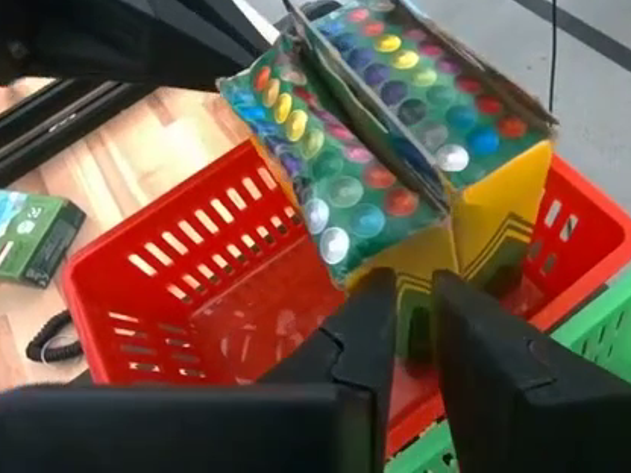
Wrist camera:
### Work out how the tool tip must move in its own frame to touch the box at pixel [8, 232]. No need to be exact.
Left: 0.31 m, down: 0.11 m and forward: 0.27 m.

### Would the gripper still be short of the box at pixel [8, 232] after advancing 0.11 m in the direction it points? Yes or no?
Yes.

